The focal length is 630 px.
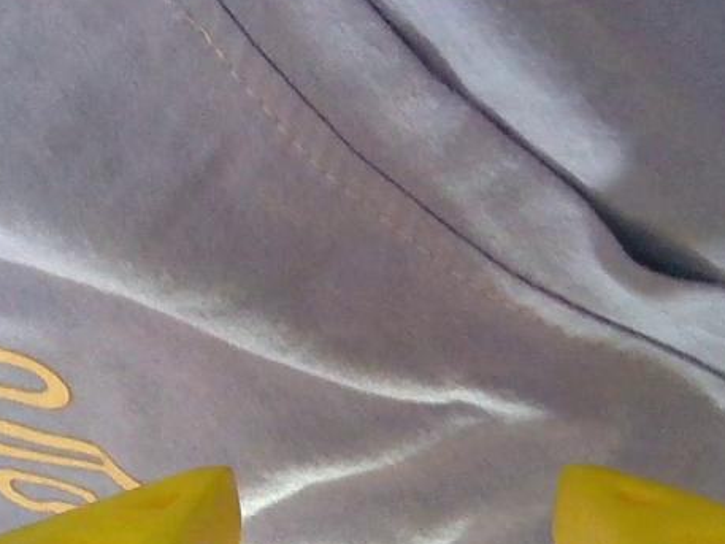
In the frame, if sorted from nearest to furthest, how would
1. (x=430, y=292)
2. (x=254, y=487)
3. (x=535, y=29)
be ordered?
(x=535, y=29), (x=430, y=292), (x=254, y=487)

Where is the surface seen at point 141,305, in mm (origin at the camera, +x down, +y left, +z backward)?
(6, 39, -111)

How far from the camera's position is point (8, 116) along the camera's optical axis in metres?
0.098

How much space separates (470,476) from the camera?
11.4 centimetres

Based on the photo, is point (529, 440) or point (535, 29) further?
point (529, 440)

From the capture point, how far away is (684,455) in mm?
102

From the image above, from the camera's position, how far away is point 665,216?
0.277ft

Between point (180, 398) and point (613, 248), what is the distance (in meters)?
0.081

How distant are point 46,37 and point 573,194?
7.9 centimetres

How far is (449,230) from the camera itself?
9.2cm

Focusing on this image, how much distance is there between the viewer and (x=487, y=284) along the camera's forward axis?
95 mm

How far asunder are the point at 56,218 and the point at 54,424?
1.90 inches

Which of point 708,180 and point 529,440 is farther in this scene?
point 529,440

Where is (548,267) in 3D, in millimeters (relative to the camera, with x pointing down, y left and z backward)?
(-1, -28, -92)

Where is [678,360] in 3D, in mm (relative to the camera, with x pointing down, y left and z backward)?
(14, -49, -94)

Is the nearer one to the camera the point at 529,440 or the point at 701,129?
the point at 701,129

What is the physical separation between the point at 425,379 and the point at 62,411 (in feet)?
0.246

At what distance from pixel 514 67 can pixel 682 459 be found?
2.80 inches

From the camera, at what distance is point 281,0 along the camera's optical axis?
0.082 meters

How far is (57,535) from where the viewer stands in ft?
0.237

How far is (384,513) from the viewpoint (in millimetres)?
122

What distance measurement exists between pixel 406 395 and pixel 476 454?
17 millimetres

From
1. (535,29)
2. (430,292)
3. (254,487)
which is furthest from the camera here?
(254,487)
